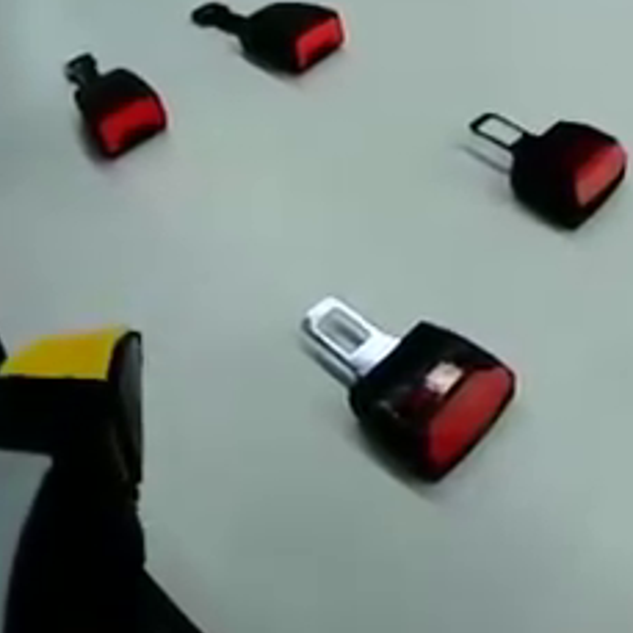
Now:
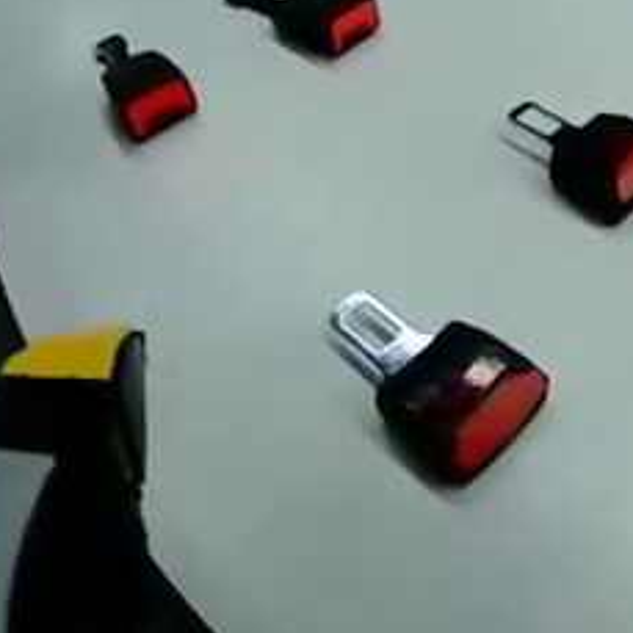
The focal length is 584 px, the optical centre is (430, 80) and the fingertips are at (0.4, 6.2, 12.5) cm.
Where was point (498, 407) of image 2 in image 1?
[467, 404]
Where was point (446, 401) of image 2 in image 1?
[416, 400]
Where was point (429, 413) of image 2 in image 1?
[402, 411]
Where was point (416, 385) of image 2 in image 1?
[387, 385]
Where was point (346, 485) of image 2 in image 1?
[324, 485]
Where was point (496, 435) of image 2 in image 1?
[466, 431]
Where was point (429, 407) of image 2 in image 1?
[401, 406]
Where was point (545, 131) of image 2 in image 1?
[506, 140]
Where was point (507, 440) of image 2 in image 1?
[477, 436]
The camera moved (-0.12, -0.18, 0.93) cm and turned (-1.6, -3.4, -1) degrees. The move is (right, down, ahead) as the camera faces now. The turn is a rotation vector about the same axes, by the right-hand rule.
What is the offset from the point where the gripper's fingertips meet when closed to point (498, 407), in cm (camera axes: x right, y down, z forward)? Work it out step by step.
Same point in image 1: (467, 404)
Lens distortion: noticeable, but triangulation still works here
With the camera's turn undone = (467, 404) rotated by (1.6, 3.4, 1) degrees = (496, 385)
Shift in y = 385 - 407 = -22 px
Pixels from centre = 385 - 80 = 305 px
Depth = (focal length · move down - pixels from centre · move ahead) / shift = (584 · (-0.18) - 305 · 0.93) / (-22) = (-105.12 - 283.65) / (-22) = -388.77 / (-22) = 17.7 cm
Right of the camera ≈ 2.3 cm
Down from the camera ≈ 11.3 cm
From the fingertips = (right, down, depth) - fingertips = (2.3, 11.3, 17.7) - (0.4, 6.2, 12.5) = (1.9, 5.1, 5.2) cm
Would the fingertips close on that exact spot? no
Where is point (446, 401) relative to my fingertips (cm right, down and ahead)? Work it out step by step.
Same point in image 1: (416, 400)
Lens distortion: noticeable, but triangulation still works here
With the camera's turn undone = (416, 400) rotated by (1.6, 3.4, 1) degrees = (445, 379)
Shift in y = 379 - 401 = -22 px
Pixels from centre = 379 - 80 = 299 px
Depth = (focal length · move down - pixels from centre · move ahead) / shift = (584 · (-0.18) - 299 · 0.93) / (-22) = (-105.12 - 278.07) / (-22) = -383.19 / (-22) = 17.4 cm
Right of the camera ≈ 0.5 cm
Down from the camera ≈ 10.8 cm
From the fingertips = (right, down, depth) - fingertips = (0.5, 10.8, 17.4) - (0.4, 6.2, 12.5) = (0.1, 4.6, 4.9) cm
Would the fingertips close on that exact spot? no
